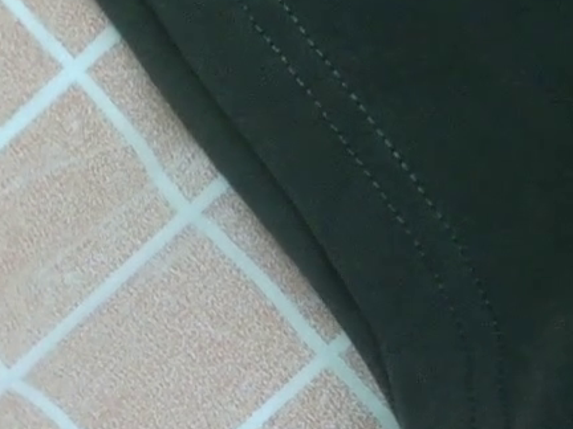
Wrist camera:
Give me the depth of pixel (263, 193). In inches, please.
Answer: Approximately 9.0 in.
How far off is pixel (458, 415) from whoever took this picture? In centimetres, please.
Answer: Roughly 22.0 cm from the viewpoint.
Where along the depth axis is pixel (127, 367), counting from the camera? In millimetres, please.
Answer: It's roughly 241 mm from the lens.
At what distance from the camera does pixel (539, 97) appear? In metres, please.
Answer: The camera is 0.213 m from pixel (539, 97).
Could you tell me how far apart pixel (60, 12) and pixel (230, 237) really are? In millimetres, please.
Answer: Estimated: 55 mm.
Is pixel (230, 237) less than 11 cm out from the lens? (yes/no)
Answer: no
